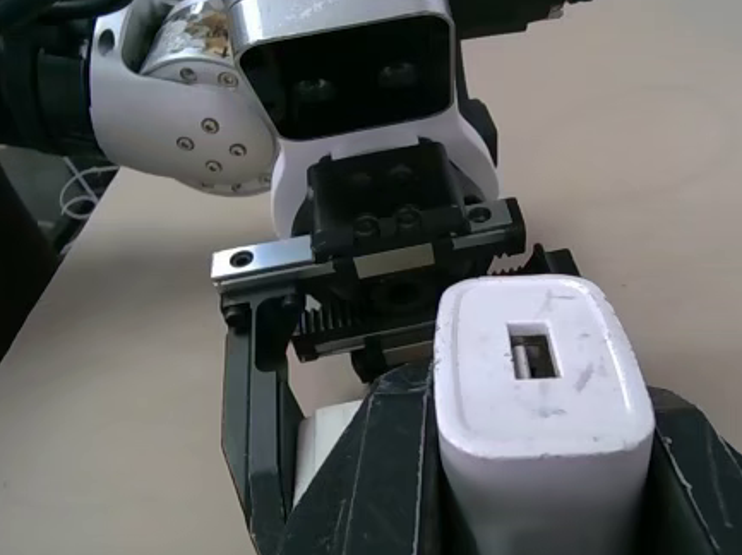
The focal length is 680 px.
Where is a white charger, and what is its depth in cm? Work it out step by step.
Position in the image: (542, 408)
Edges: (454, 498), (639, 492)
Apparent size = sqrt((639 - 454)**2 + (498 - 492)**2) = 185 px
Real size ~ 1.9 cm
Distance from the camera = focal length * real size / apparent size = 680 * 1.9 / 185 = 7.0 cm
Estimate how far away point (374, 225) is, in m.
0.149
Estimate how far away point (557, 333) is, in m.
0.079
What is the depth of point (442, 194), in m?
0.154
